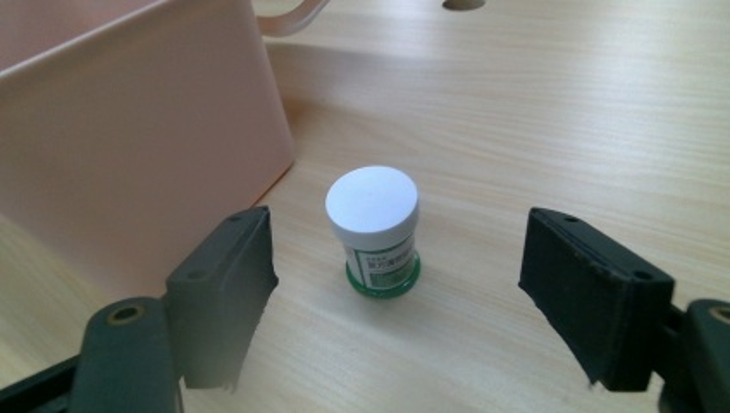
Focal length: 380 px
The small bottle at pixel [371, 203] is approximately 33mm in width.
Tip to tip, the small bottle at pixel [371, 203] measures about 63mm.
